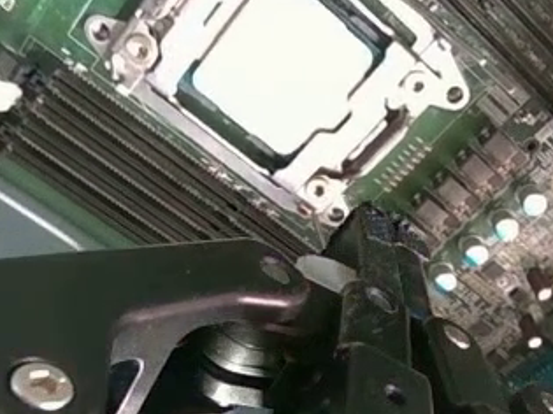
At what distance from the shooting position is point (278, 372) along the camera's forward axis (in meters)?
0.110

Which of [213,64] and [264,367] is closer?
[264,367]

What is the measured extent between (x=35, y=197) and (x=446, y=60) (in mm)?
142

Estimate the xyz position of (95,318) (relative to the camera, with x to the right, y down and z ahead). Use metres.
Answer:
(-0.021, 0.013, 0.082)

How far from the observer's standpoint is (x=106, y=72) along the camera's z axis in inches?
8.83

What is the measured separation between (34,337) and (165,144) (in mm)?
162

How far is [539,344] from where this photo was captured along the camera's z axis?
0.826ft

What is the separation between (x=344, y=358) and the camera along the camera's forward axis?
0.094m

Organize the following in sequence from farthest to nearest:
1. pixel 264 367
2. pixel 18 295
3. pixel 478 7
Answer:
pixel 478 7
pixel 264 367
pixel 18 295

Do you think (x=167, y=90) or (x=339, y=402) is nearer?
(x=339, y=402)

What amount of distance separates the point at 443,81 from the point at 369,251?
9.9 centimetres

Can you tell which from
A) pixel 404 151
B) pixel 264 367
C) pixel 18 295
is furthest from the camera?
pixel 404 151

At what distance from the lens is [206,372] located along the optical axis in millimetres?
106

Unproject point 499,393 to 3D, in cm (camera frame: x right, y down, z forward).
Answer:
(3.5, 3.0, 10.6)

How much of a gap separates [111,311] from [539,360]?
221mm

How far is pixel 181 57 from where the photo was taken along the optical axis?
213 mm

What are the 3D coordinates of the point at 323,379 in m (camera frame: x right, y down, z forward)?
(0.007, 0.025, 0.098)

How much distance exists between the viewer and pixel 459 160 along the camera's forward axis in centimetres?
22.7

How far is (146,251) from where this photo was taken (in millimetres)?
99

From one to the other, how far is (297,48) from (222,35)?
0.072 ft

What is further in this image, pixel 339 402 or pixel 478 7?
pixel 478 7

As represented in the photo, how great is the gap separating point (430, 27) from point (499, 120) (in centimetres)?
3.8

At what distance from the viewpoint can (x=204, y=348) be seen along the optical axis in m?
0.106
